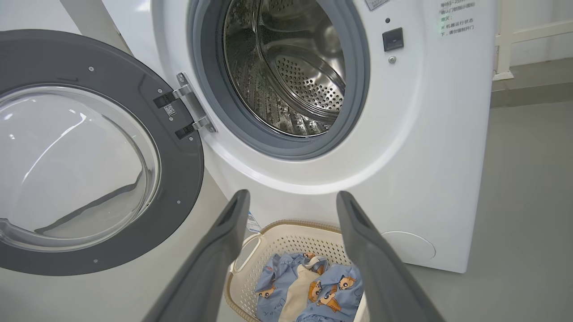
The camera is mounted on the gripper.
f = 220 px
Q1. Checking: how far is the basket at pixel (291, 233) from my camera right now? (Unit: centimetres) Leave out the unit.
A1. 54.7

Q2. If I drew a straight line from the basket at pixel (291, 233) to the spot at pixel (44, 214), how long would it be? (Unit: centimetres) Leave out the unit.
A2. 48.3

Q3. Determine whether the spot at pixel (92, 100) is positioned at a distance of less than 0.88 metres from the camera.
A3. Yes.

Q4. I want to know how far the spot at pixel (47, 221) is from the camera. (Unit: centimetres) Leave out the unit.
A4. 38.2

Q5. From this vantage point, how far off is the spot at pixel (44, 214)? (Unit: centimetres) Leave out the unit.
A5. 37.5

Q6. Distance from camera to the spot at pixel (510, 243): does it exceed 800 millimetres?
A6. No.

